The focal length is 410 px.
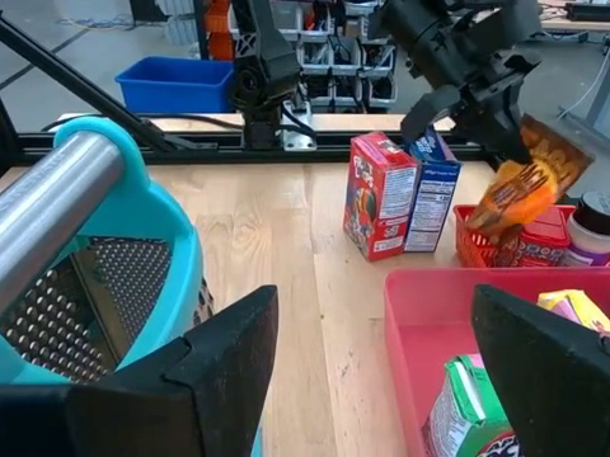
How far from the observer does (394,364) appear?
0.334 meters

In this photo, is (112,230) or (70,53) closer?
(112,230)

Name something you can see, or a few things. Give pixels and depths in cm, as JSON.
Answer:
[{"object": "blue carton", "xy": [436, 191], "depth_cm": 41.7}]

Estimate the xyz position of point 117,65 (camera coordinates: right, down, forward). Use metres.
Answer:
(-1.444, -1.264, 3.274)

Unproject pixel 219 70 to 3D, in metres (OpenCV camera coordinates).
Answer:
(-0.464, -0.864, 2.279)

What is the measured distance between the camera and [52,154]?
159 millimetres

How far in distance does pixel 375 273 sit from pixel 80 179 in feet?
1.125

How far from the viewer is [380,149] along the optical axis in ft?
1.383

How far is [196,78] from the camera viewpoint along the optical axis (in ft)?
7.585

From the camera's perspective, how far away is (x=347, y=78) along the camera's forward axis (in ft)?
7.137

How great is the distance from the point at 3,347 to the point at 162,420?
0.086m

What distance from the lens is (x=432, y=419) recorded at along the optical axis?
247 millimetres

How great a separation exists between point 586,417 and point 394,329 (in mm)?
262

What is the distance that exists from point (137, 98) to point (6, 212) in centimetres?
224.9

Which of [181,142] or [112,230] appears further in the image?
[181,142]

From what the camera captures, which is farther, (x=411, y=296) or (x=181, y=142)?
(x=181, y=142)

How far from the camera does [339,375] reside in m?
0.353

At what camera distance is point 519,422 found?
8.1 cm
